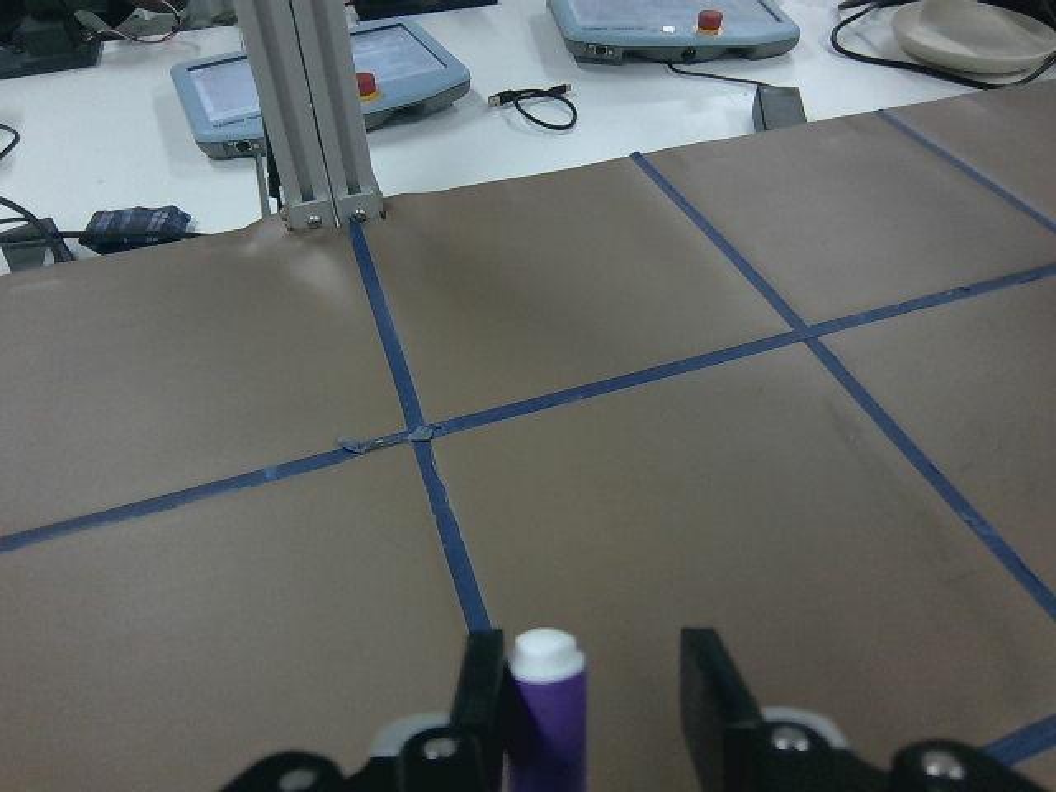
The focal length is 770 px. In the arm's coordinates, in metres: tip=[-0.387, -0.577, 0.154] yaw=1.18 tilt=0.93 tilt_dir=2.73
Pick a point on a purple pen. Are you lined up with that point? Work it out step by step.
Purple pen: pixel (546, 707)
Going straight down, the gripper lands at: (591, 673)
Gap right in the picture: about -0.010 m
Gap up in the picture: about -0.013 m
Picture right, in the arm's axes = (cos(yaw), sin(yaw)) = (cos(1.18), sin(1.18)) = (0.381, 0.925)
Picture up, in the arm's axes = (-sin(yaw), cos(yaw)) = (-0.925, 0.381)
Move = gap right * picture right + gap up * picture up = -0.010 * (0.381, 0.925) + (-0.013) * (-0.925, 0.381) = (0.008, -0.014) m
Target = tip + move = (-0.387, -0.577) + (0.008, -0.014) = (-0.379, -0.591) m
Distance to move = sqrt(0.008^2 + (-0.014)^2) = 0.016 m
Lined up (within 0.02 m)? 0.016 < 0.02, so yes
